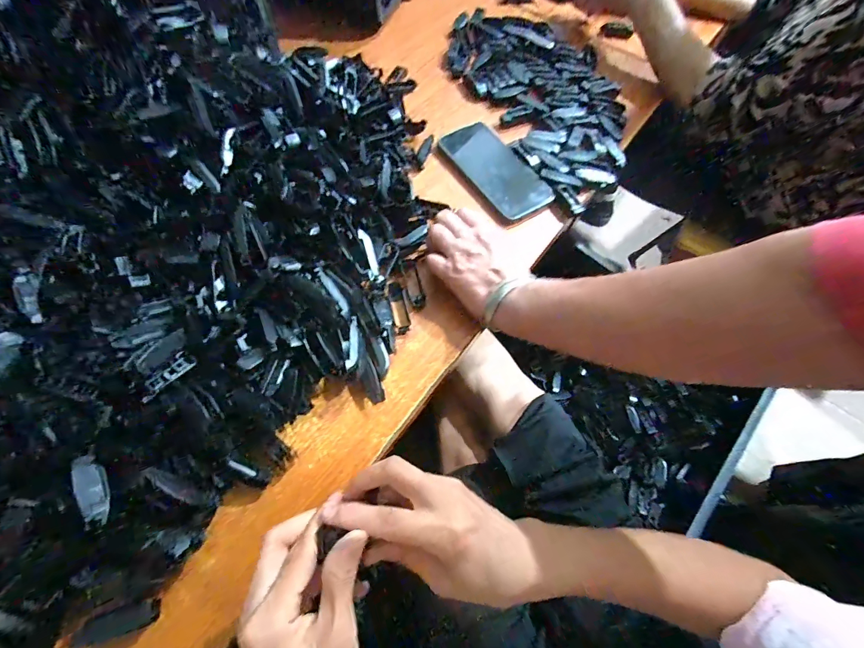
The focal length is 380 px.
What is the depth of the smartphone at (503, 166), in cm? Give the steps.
Opposite edges: (454, 131), (536, 212)
True size across the view: about 14.9 cm
Size in pixels = sqrt((536 - 454)^2 + (212 - 131)^2) = 115 px
Distance from the camera = focal length * true size / size in pixels = 380 * 14.9 / 115 = 49.2 cm
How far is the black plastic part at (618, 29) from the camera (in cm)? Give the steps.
Opposite edges: (599, 28), (633, 32)
True size across the view: about 5.9 cm
Size in pixels = sqrt((633 - 599)^2 + (32 - 28)^2) = 34 px
Distance from the camera = focal length * true size / size in pixels = 380 * 5.9 / 34 = 65.9 cm
